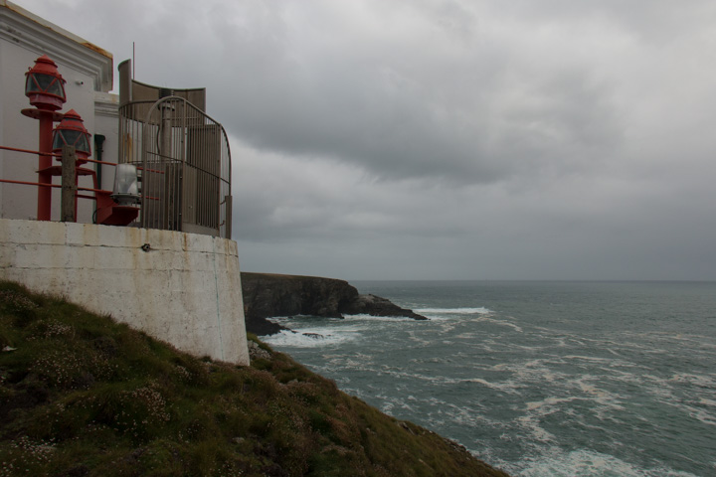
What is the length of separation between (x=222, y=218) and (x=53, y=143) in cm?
403

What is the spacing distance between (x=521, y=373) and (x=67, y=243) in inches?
1463

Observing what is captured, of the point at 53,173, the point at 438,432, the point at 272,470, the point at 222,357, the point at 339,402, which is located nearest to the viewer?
the point at 272,470

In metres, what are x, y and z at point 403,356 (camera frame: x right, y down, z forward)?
(4.74, 12.35, 42.00)

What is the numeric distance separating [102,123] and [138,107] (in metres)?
4.82

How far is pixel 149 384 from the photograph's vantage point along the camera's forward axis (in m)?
6.01

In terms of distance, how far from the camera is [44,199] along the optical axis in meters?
7.74

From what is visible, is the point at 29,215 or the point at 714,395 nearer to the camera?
the point at 29,215

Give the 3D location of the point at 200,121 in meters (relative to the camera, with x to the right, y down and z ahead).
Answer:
(-3.84, -2.85, 9.76)

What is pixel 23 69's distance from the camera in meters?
9.95

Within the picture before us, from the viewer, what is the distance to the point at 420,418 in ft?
78.4

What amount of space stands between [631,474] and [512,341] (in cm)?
3432

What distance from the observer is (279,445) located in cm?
696

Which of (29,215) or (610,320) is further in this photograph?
(610,320)

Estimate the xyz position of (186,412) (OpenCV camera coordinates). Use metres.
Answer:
(-2.63, 2.67, 6.14)

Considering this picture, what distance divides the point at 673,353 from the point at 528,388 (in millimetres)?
27369

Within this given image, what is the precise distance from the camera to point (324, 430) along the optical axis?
8.79m

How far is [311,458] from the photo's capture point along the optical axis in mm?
7523

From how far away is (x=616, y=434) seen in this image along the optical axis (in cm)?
2333

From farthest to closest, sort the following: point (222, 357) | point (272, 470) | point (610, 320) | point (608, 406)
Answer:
point (610, 320) > point (608, 406) > point (222, 357) > point (272, 470)

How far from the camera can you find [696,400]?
97.0ft

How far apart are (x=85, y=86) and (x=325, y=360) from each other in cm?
3245

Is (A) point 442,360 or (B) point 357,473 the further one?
(A) point 442,360
